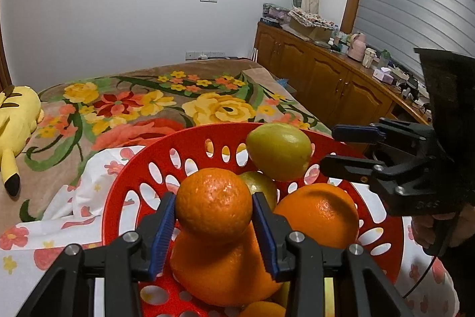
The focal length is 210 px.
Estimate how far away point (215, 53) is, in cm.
198.1
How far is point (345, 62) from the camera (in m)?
1.15
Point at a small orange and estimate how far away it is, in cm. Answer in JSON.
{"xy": [213, 206], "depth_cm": 9.9}
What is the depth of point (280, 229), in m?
0.08
